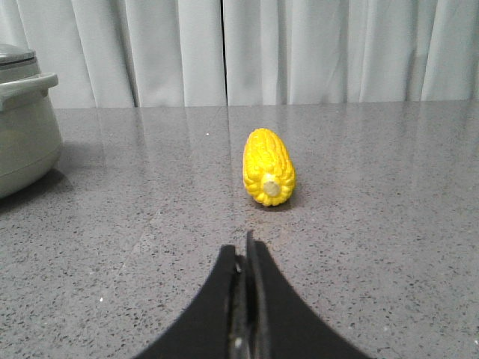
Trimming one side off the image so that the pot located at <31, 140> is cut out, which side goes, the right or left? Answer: left
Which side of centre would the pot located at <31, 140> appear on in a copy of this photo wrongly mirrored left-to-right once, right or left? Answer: right
